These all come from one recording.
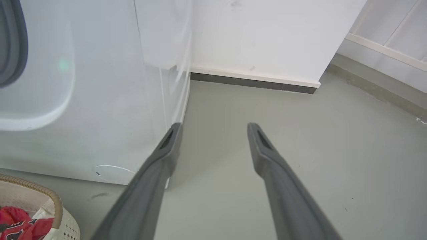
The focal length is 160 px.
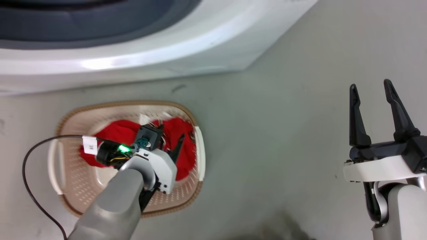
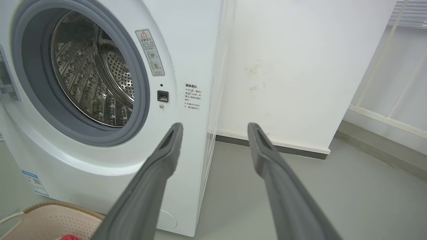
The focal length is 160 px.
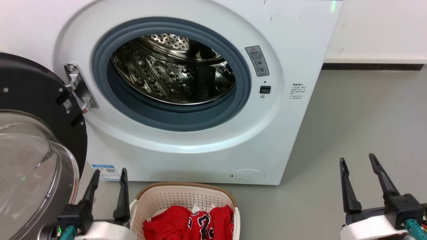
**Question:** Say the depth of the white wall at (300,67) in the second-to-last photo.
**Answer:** 802 mm

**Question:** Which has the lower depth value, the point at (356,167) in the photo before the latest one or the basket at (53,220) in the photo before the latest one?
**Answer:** The basket at (53,220) in the photo before the latest one

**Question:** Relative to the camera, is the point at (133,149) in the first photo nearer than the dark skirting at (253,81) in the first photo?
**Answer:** Yep

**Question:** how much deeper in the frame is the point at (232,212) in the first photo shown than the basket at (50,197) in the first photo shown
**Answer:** 155 mm

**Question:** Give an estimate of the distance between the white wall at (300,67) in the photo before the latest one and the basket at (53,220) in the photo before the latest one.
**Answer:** 1101 mm

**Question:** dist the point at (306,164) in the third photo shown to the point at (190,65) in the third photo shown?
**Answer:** 931 mm

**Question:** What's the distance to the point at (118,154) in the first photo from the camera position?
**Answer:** 325 mm

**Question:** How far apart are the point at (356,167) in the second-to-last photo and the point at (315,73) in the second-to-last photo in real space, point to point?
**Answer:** 634 mm

